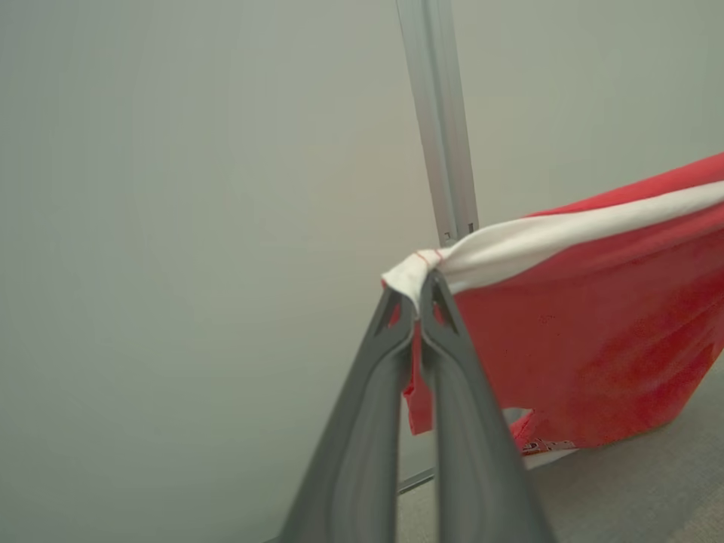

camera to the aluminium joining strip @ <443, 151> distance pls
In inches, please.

19.0

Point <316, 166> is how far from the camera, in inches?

18.3

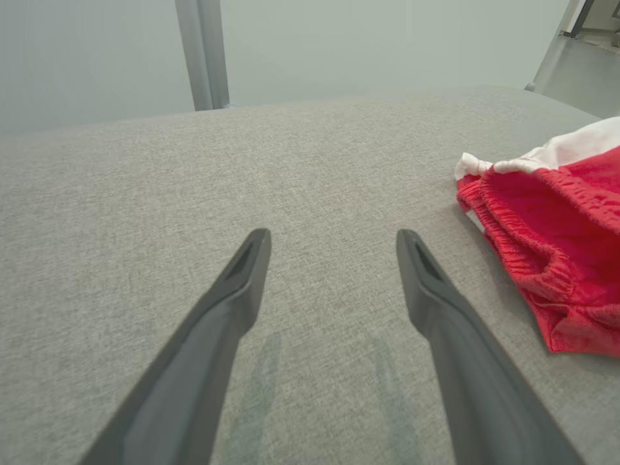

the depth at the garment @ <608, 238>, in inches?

5.7

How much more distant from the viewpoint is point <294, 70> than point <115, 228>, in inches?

18.0

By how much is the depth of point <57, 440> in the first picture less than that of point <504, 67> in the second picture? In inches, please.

13.1

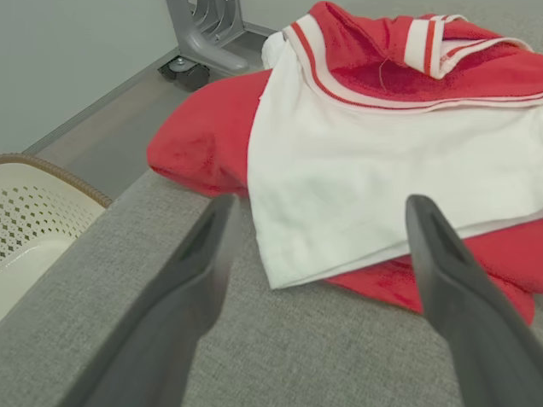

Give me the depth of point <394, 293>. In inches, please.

6.4

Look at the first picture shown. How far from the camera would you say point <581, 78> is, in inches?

19.4

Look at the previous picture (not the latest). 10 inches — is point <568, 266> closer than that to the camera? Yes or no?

Yes.

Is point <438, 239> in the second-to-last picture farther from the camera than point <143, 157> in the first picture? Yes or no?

No.

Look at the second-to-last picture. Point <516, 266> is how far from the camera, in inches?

6.4

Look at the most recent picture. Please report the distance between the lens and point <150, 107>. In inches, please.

34.7

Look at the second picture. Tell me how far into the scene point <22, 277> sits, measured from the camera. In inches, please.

6.0

